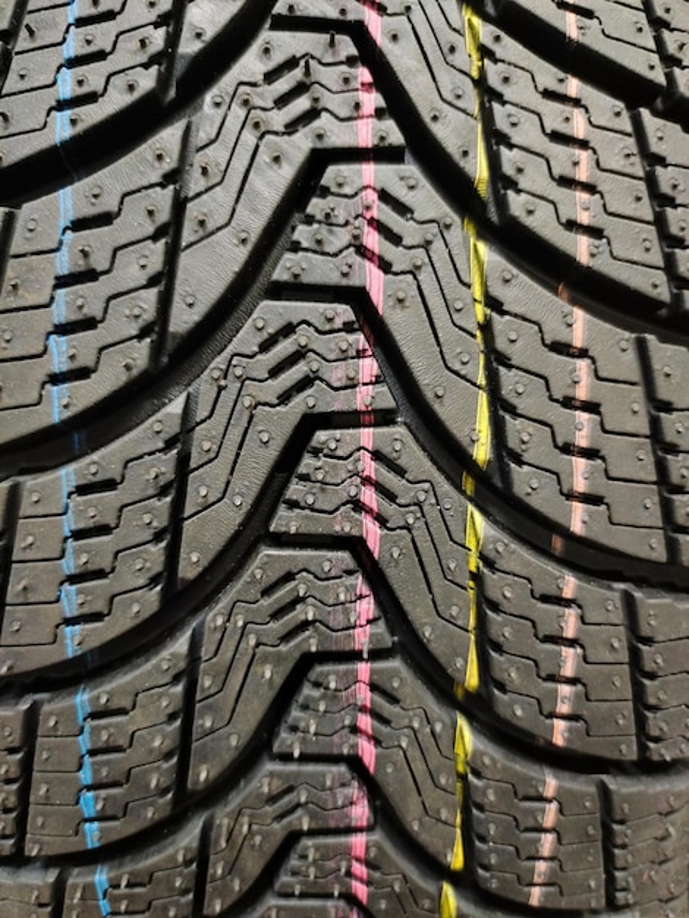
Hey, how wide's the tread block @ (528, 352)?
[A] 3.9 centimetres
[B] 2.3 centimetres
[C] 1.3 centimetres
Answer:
[A]
